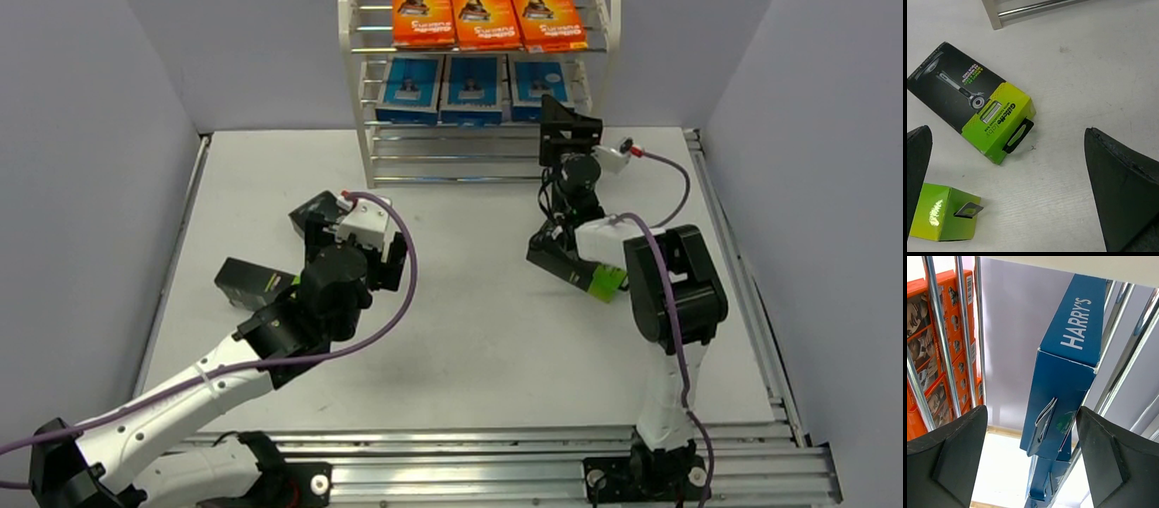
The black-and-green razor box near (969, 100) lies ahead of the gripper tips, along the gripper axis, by 165mm.
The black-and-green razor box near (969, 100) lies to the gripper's left.
